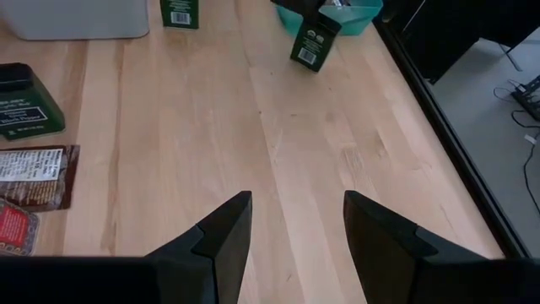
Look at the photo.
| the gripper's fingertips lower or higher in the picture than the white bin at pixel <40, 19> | lower |
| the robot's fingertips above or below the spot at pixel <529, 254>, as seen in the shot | above |
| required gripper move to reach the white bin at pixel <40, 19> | left 32.0 centimeters, then up 9.6 centimeters, then forward 30.1 centimeters |
